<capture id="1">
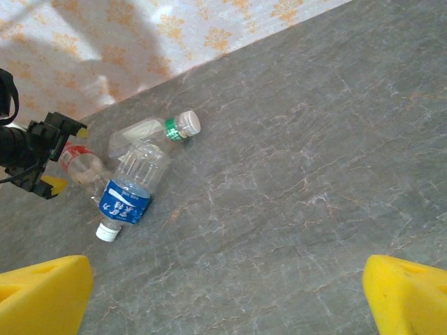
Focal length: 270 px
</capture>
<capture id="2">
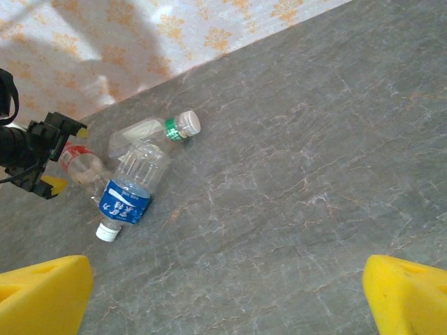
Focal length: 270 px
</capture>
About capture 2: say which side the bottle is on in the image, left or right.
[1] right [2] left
2
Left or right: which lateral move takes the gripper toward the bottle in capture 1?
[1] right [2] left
2
